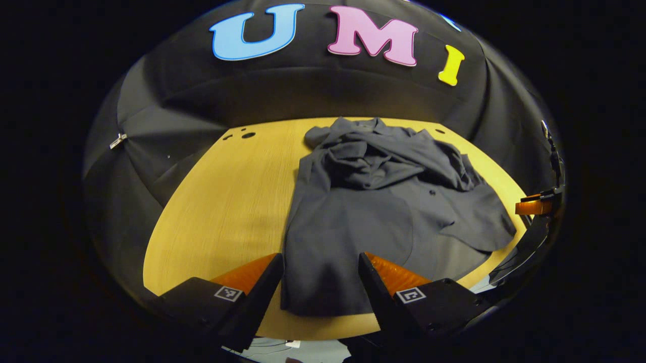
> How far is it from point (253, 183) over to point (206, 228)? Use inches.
5.5 inches.
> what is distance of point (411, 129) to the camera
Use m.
0.439 metres.
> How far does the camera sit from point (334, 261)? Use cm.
18.4 centimetres.
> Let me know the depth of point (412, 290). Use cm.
6.4 centimetres.
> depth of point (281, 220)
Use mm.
241 millimetres.
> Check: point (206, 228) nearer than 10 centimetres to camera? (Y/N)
N.
